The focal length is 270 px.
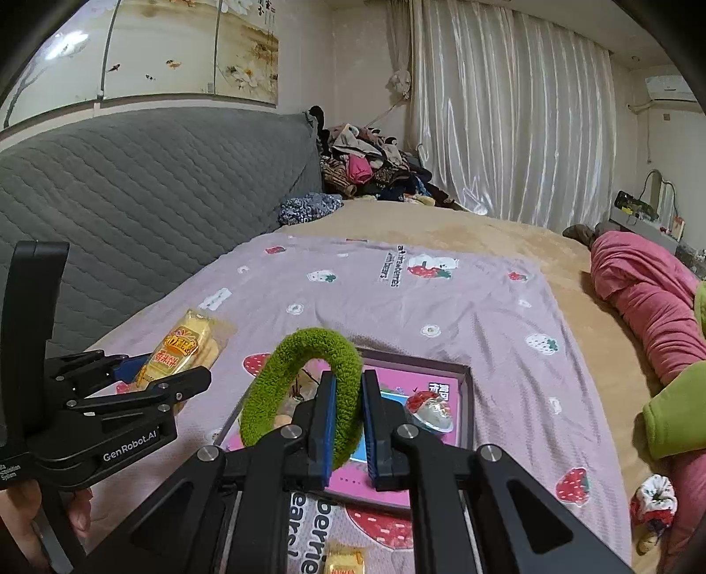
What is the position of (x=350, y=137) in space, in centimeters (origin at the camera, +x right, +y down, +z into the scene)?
(-0.4, -123.3, 167.1)

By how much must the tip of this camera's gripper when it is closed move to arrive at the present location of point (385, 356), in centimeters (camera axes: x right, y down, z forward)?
(5.3, 3.9, 29.0)

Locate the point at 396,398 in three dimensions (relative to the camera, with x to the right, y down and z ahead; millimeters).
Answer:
(65, 130, 373)

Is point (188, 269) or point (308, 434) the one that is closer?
point (308, 434)

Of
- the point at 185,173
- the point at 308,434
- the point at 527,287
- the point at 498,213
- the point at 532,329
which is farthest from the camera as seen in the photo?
the point at 498,213

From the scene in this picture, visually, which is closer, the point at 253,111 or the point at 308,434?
the point at 308,434

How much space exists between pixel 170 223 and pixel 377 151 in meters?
1.52

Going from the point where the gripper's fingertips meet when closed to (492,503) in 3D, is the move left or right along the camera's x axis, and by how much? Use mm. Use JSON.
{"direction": "right", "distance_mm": 32}

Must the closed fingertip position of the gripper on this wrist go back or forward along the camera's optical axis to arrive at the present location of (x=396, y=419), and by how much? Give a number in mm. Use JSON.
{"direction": "back", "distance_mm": 44}

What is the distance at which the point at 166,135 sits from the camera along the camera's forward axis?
578mm

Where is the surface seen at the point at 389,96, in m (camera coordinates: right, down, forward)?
(0.366, -1.996, 1.965)

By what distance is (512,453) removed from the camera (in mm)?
272

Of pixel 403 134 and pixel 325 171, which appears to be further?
pixel 403 134

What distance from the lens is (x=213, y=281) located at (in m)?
0.66

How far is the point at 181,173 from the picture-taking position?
0.67 metres

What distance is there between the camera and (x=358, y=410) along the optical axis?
0.350 feet

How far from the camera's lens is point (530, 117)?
1570 mm

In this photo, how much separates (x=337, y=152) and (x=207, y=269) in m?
1.39

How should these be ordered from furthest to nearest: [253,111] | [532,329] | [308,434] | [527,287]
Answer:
[253,111], [527,287], [532,329], [308,434]

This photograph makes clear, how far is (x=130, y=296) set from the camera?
21.87 inches

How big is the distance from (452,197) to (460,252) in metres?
1.57

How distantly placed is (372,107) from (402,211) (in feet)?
5.27

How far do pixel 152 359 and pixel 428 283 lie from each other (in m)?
0.59

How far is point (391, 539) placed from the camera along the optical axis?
0.21 m

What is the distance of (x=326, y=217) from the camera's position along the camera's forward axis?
1243mm

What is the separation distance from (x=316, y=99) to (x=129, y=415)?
2492 millimetres

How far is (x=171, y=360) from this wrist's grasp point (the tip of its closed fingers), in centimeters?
13.4
